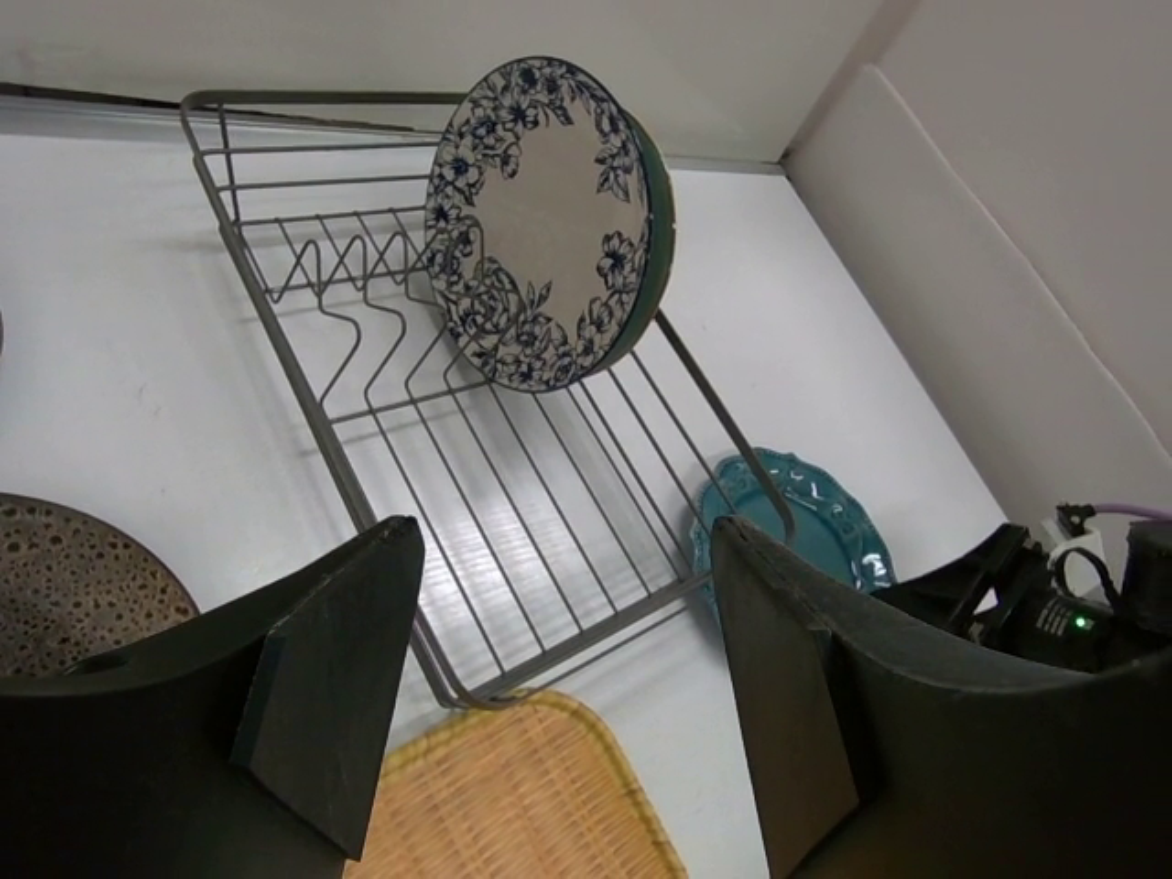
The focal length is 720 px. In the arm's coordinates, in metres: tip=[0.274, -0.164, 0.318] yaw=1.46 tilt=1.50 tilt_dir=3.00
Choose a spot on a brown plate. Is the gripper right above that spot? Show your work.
Brown plate: at (86, 590)
Going straight down, the gripper lands at: (348, 777)
Gap right in the image ≈ -0.146 m
Gap up in the image ≈ 0.077 m
Image right, in the arm's axes = (cos(yaw), sin(yaw)) = (cos(1.46), sin(1.46)) = (0.111, 0.994)
Image up, in the arm's axes = (-sin(yaw), cos(yaw)) = (-0.994, 0.111)
Move = gap right × image right + gap up × image up = -0.146 × (0.111, 0.994) + 0.077 × (-0.994, 0.111) = (-0.093, -0.137) m
Target = tip + move = (0.274, -0.164) + (-0.093, -0.137) = (0.181, -0.301) m
Length of the move = √((-0.093)² + (-0.137)²) = 0.166 m
Lined up (within 0.02 m)? 0.166 ≥ 0.02, so no
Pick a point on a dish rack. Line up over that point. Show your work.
Dish rack: at (552, 502)
Going straight down, the gripper lands at: (348, 777)
Gap right in the image ≈ 0.109 m
Gap up in the image ≈ 0.192 m
Image right, in the arm's axes = (cos(yaw), sin(yaw)) = (cos(1.46), sin(1.46)) = (0.111, 0.994)
Image up, in the arm's axes = (-sin(yaw), cos(yaw)) = (-0.994, 0.111)
Move = gap right × image right + gap up × image up = 0.109 × (0.111, 0.994) + 0.192 × (-0.994, 0.111) = (-0.179, 0.130) m
Target = tip + move = (0.274, -0.164) + (-0.179, 0.130) = (0.095, -0.034) m
Length of the move = √((-0.179)² + 0.130²) = 0.221 m
Lined up to begin with (within 0.02 m)? 0.221 ≥ 0.02, so no
